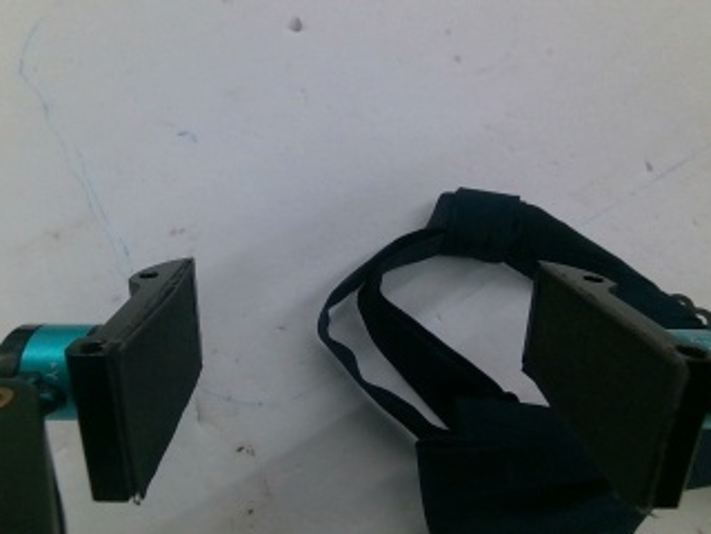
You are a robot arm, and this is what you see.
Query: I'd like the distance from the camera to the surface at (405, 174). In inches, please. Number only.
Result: 6.1
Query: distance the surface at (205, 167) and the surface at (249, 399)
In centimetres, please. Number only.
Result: 7.5
